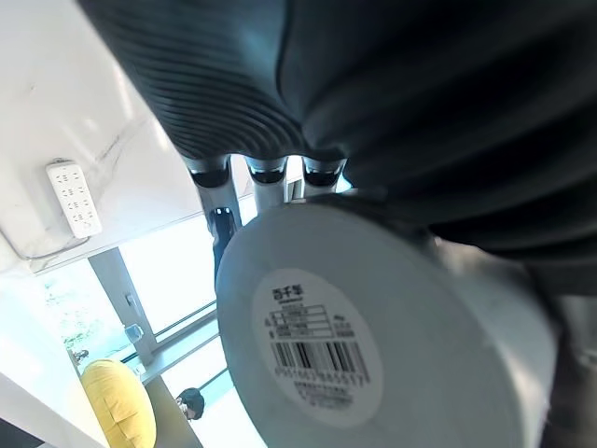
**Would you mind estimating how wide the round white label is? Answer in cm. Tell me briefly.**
Best guess: 5.0 centimeters.

